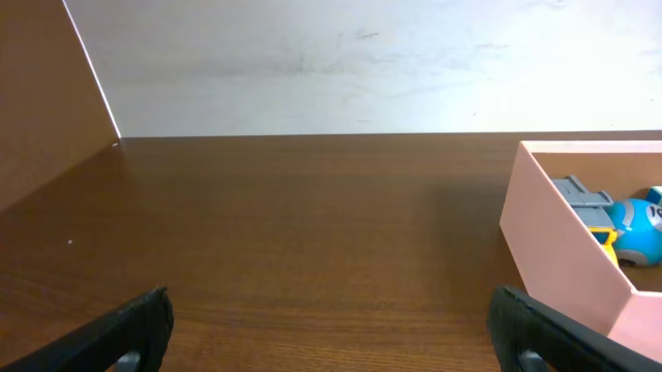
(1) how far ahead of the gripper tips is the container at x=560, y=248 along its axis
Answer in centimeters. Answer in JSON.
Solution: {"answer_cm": 12.2}
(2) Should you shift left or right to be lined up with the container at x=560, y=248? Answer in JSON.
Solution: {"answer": "right"}
